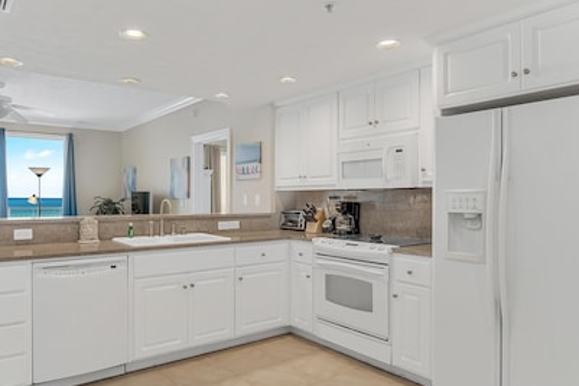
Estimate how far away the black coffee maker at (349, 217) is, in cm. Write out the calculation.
Edge pixels: (347, 200), (347, 234)
Real size: about 31.6 cm
Size in the image = 234 - 200 = 34 px
Focal length: about 430 px
Depth = focal length * real size / size in the image = 430 * 31.6 / 34 = 399.6 cm
